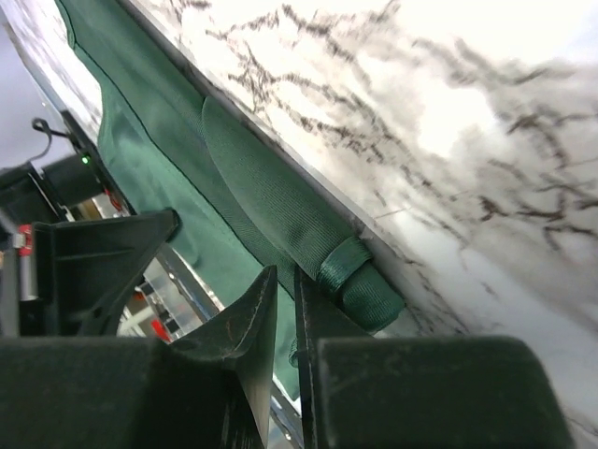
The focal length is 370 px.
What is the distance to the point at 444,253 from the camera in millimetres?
88

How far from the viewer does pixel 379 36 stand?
7.2 centimetres

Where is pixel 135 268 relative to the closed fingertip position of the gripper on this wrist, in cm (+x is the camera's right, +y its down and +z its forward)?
(-10.8, 0.9, 10.1)

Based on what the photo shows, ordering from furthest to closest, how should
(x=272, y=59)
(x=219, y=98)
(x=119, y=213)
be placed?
(x=119, y=213), (x=219, y=98), (x=272, y=59)

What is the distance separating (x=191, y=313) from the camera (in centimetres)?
57.2

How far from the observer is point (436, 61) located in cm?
6.6

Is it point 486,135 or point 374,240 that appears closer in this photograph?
point 486,135

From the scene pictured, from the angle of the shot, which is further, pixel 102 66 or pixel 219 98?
pixel 102 66

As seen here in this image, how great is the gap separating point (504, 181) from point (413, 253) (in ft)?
0.114

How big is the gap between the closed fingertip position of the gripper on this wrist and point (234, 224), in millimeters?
43

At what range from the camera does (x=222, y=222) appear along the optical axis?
7.34 inches

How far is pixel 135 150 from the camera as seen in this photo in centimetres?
24.2

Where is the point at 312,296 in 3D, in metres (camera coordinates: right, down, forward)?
(0.003, 0.021, 0.109)

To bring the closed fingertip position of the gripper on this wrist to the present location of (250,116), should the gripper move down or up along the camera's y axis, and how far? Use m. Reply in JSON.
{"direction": "up", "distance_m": 0.058}

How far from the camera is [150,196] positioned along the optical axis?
0.874 ft

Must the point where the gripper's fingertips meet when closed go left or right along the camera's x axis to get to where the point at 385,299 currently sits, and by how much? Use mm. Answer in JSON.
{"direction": "right", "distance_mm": 31}

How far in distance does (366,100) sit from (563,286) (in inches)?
2.16

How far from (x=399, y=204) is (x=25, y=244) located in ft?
0.803

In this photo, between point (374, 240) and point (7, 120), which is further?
point (7, 120)

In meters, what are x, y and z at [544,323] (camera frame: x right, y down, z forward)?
(0.051, 0.020, 0.076)

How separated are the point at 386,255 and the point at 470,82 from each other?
5.5 cm

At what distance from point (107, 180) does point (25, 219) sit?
0.103 m

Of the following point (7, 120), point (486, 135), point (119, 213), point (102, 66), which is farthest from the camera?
point (7, 120)

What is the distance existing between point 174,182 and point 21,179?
32.9 centimetres

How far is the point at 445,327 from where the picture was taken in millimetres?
103

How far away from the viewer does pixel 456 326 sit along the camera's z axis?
0.324 ft

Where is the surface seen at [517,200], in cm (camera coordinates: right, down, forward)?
(4.0, -0.5, 6.7)
